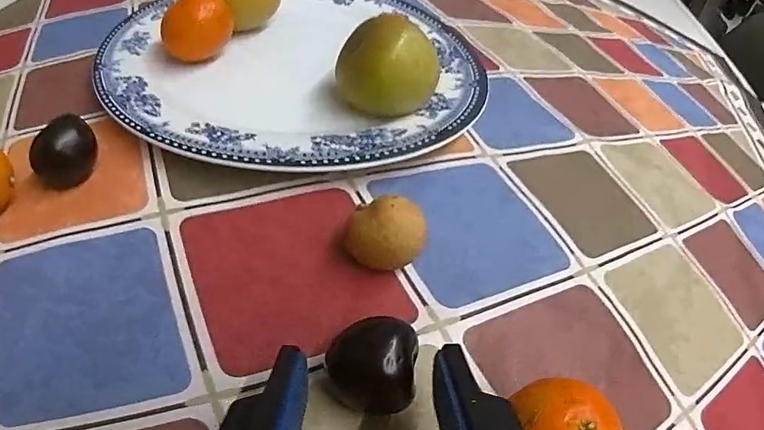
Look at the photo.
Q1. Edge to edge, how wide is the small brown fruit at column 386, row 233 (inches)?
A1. My estimate is 1.1 in.

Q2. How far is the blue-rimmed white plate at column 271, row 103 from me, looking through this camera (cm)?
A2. The blue-rimmed white plate at column 271, row 103 sits about 21.7 cm away.

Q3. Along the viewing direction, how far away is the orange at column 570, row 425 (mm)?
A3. The depth is 104 mm.

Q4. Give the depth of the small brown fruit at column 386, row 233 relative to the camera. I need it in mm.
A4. Maybe 152 mm.

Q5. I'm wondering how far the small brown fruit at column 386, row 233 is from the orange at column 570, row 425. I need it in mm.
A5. About 81 mm apart.

